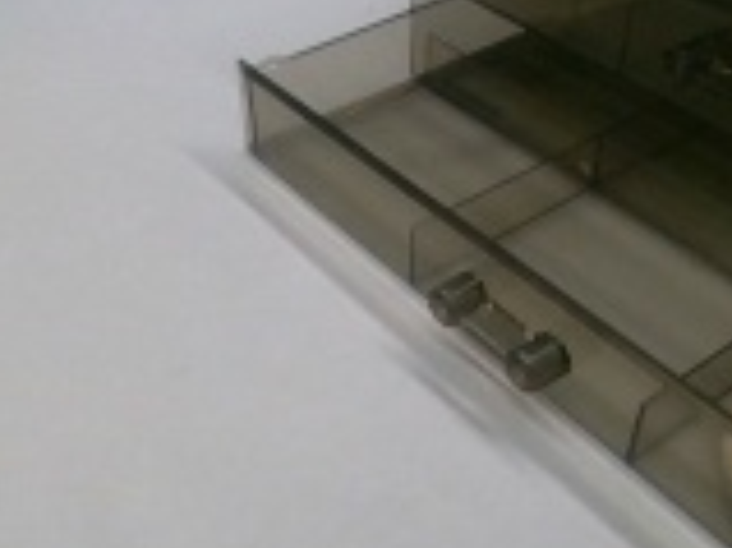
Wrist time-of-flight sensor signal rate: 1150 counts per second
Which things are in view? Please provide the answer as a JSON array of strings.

["translucent smoky drawer", "drawer handle", "drawer dividers", "white surface"]

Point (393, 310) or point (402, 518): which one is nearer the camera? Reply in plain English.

Point (402, 518) is nearer the lens.

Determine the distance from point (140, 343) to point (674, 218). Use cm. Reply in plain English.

13.9 centimetres

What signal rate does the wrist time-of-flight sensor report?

The sensor reports a signal rate of 1150 counts per second.

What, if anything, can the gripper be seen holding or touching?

Nothing that can be seen

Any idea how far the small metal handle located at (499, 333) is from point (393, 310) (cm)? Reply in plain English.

Roughly 3.5 centimetres in a straight line.

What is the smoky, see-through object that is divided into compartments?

It is an open, translucent plastic drawer.

